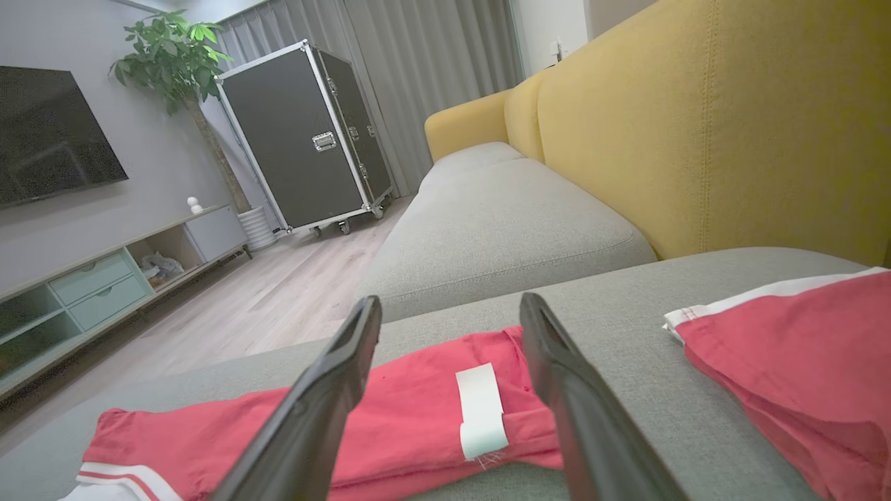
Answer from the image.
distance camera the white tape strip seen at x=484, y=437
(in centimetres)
Estimated at 19.2cm.

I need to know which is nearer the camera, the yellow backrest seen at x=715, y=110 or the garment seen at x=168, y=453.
The garment sits closer.

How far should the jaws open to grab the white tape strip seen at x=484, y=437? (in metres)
About 0.025m across.

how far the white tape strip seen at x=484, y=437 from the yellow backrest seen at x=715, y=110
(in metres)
I get 0.498m.

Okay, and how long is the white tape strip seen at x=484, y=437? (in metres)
It's 0.055m long.

